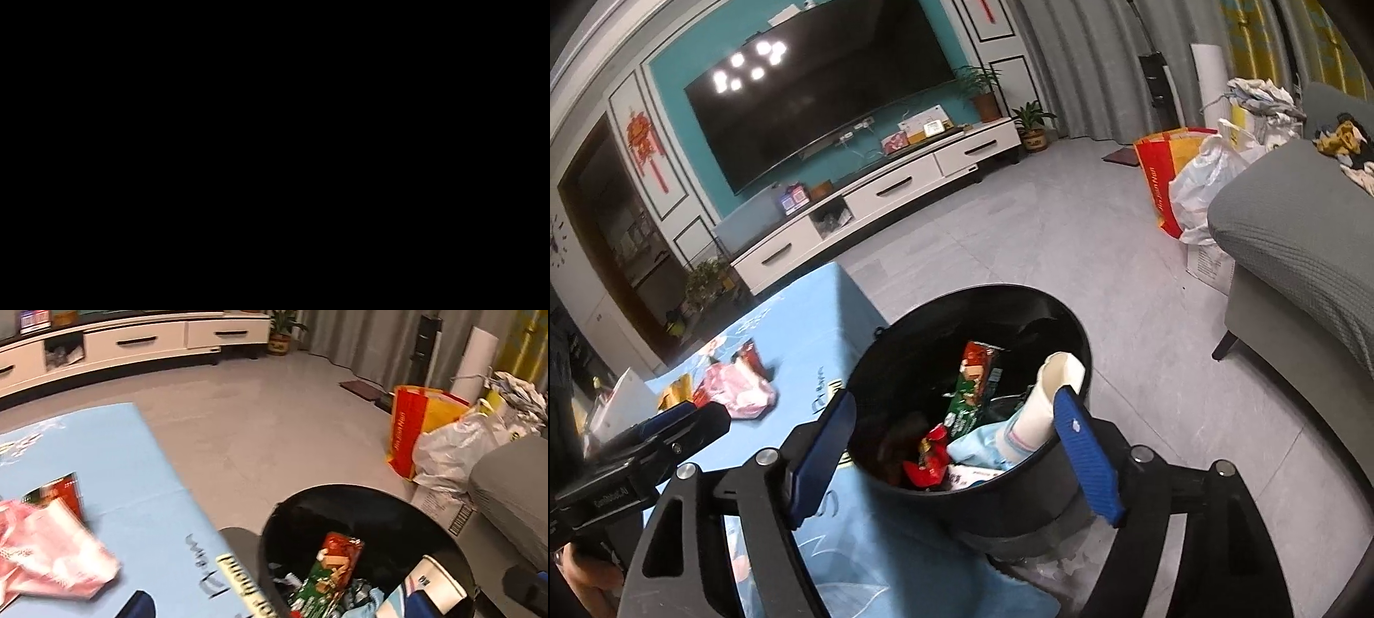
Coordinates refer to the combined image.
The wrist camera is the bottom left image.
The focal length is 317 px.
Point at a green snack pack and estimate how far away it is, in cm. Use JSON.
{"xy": [327, 582], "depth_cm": 35.9}
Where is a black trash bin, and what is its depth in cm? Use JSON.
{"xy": [291, 510], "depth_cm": 32.8}
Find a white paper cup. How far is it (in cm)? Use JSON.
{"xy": [436, 582], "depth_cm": 27.9}
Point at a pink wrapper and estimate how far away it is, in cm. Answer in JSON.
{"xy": [39, 557], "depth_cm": 18.2}
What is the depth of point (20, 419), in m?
1.15
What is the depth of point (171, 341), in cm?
159.3
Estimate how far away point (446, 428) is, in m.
0.84
